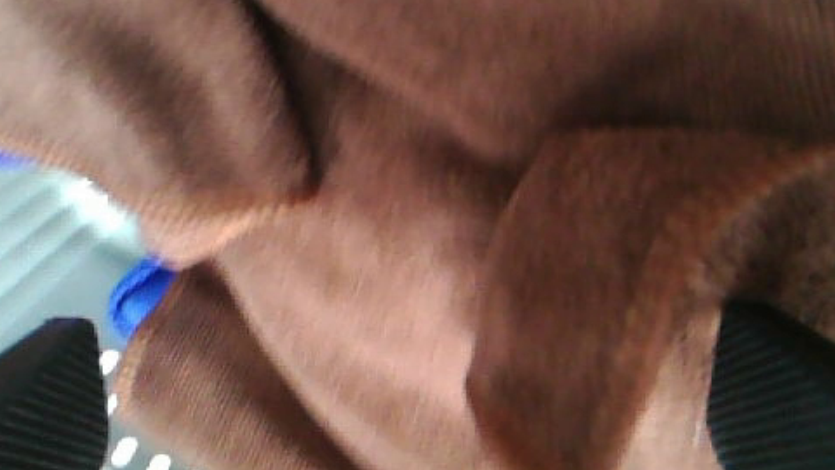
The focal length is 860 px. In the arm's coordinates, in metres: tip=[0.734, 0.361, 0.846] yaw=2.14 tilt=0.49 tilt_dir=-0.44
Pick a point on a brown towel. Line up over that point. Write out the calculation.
Brown towel: pixel (421, 117)
Spot straight below the gripper: (472, 245)
Offset right in the picture ≈ -0.012 m
Offset up in the picture ≈ 0.018 m
Picture right, in the arm's axes = (cos(yaw), sin(yaw)) = (cos(2.14), sin(2.14)) = (-0.539, 0.842)
Picture up, in the arm's axes = (-sin(yaw), cos(yaw)) = (-0.842, -0.539)
Move = offset right × picture right + offset up × picture up = -0.012 × (-0.539, 0.842) + 0.018 × (-0.842, -0.539) = (-0.009, -0.020) m
Target = tip + move = (0.734, 0.361) + (-0.009, -0.020) = (0.725, 0.341) m
Length of the move = √((-0.009)² + (-0.020)²) = 0.022 m
Lined up before the move (within 0.02 m)? 0.022 ≥ 0.02, so no
